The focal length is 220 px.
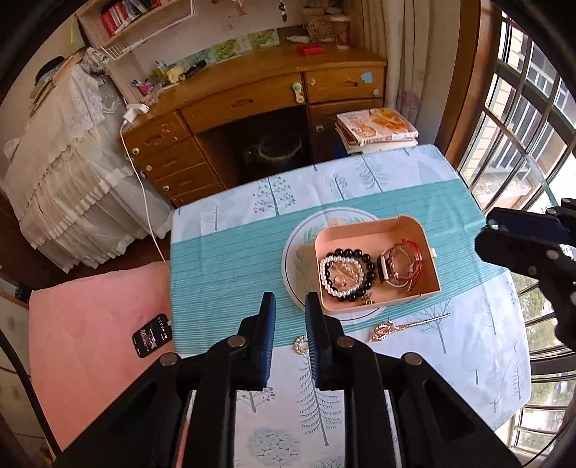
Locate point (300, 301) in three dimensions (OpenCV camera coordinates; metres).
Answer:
(0.022, 0.090, 0.342)

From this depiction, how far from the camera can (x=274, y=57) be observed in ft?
2.352

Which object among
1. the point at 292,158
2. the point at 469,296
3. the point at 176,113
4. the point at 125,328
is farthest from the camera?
the point at 292,158

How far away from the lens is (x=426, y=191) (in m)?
0.380

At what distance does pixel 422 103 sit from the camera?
2.191 feet

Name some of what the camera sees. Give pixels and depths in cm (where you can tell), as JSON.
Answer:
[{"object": "round plate", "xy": [291, 266], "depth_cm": 37.0}, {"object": "wooden desk", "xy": [252, 104], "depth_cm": 73.2}, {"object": "watch", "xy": [399, 266], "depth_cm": 32.2}, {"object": "black bead bracelet", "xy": [367, 259]}, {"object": "gold leaf hairpin", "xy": [403, 328], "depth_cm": 28.9}, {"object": "phone", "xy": [151, 335], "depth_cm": 49.5}]

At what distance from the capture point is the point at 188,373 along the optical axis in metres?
0.067

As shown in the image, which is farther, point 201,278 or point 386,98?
point 386,98

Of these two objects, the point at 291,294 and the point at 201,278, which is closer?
the point at 291,294

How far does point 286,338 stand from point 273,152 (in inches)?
40.61

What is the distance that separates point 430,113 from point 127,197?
1463mm

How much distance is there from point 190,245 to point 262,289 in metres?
0.186

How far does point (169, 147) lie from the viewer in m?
0.825

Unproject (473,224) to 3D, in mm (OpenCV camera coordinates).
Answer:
(379, -41, 329)

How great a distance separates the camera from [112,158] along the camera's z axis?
780 mm

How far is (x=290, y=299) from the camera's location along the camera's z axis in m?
0.346

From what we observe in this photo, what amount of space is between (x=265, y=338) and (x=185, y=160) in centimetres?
105.6

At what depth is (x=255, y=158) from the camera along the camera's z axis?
1.137 meters
